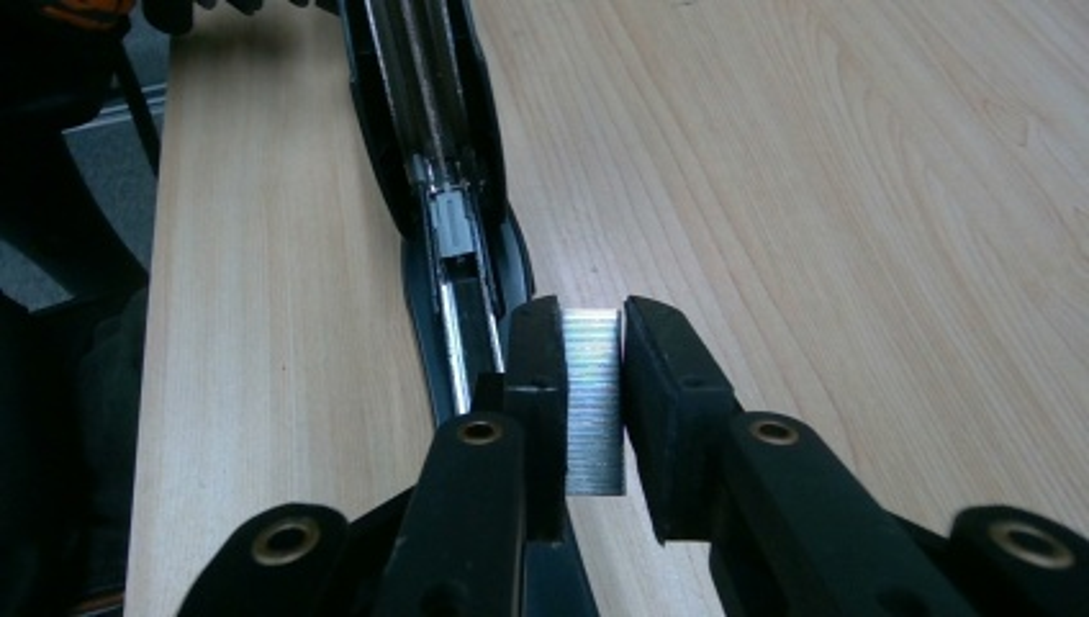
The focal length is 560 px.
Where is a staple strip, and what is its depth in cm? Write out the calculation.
Pixel: (592, 397)
Edges: (590, 309), (594, 494)
Apparent size = sqrt((594 - 590)**2 + (494 - 309)**2) = 185 px
Real size ~ 3.4 cm
Distance from the camera = focal length * real size / apparent size = 560 * 3.4 / 185 = 10.3 cm
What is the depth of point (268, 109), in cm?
29.7
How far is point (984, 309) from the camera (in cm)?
22.7
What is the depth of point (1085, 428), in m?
0.204
